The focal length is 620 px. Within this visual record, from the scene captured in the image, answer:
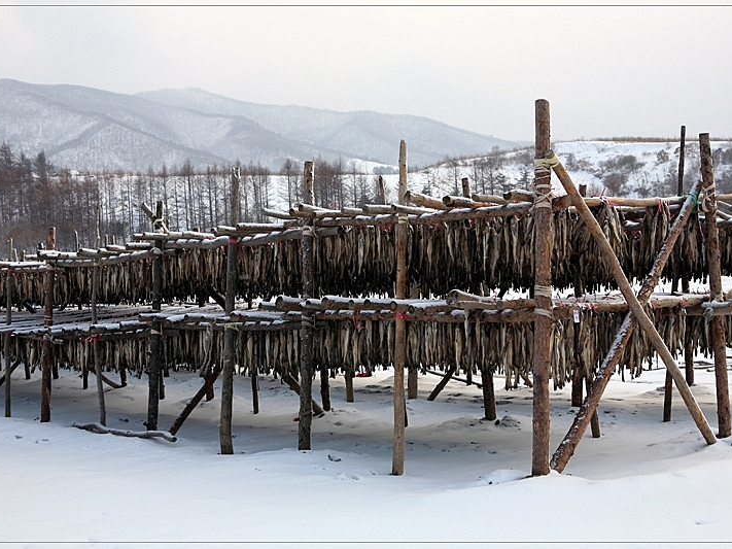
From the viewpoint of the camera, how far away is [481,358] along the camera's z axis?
686 cm

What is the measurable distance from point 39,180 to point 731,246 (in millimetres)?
45703

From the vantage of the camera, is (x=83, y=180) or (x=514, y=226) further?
(x=83, y=180)

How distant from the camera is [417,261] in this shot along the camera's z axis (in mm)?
7599

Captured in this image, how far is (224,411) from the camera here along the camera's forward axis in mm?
8954

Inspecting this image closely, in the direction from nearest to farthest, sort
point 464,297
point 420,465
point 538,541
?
point 538,541 → point 464,297 → point 420,465

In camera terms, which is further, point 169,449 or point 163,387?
point 163,387

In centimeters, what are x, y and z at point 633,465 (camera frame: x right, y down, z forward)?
(301, 214, 690)

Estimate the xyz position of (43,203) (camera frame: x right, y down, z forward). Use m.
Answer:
(-20.23, -4.46, 39.51)

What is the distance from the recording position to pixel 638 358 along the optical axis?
6.89 meters

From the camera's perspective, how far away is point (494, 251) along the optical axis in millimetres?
6984

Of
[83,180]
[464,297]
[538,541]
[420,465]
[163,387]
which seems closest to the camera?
[538,541]

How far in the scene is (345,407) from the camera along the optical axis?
12.7 meters

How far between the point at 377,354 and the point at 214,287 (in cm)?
418

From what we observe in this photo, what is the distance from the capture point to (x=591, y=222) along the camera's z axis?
5.98 m

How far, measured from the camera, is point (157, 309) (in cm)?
1035

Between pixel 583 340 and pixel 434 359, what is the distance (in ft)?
5.45

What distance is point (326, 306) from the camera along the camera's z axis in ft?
25.3

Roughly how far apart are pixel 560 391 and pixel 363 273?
25.5ft

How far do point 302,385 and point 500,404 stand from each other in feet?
19.3

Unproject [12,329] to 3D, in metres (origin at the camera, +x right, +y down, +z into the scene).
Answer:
(-7.13, 1.10, 12.72)

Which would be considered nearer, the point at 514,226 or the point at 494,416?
the point at 514,226

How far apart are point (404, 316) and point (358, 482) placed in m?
1.90
